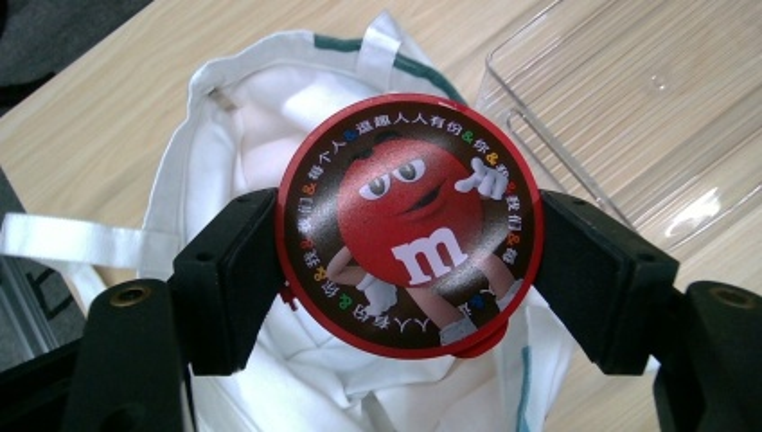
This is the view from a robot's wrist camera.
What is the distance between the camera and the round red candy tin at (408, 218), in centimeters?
9 centimeters
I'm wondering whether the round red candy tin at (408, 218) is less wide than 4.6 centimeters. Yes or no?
no
